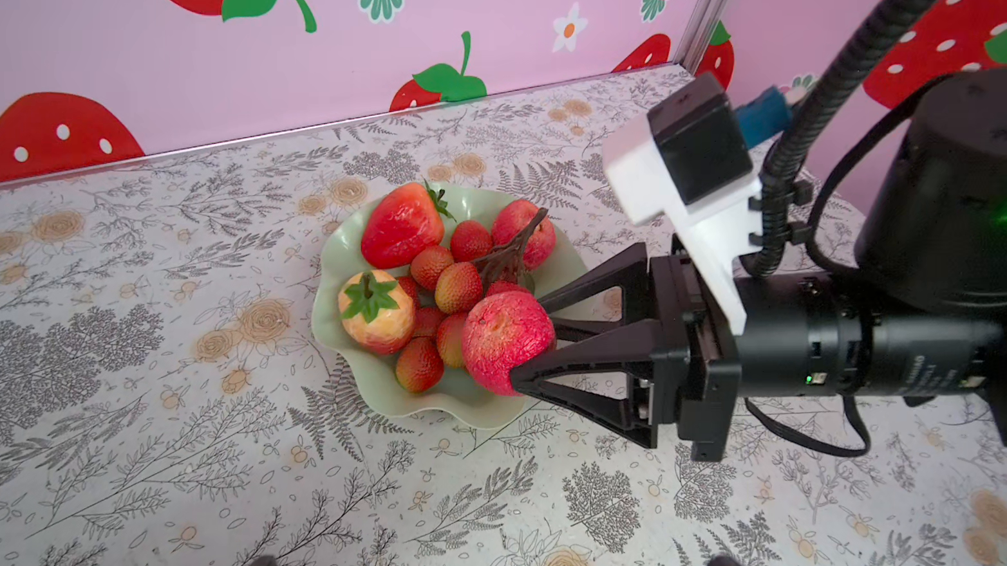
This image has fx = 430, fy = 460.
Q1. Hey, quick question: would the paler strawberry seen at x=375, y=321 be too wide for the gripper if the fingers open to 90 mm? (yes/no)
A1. no

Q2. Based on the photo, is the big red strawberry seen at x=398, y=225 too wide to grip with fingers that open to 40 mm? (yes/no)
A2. yes

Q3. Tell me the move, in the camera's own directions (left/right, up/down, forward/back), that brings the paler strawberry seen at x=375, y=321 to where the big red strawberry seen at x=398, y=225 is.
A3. right 4 mm; up 75 mm; forward 51 mm

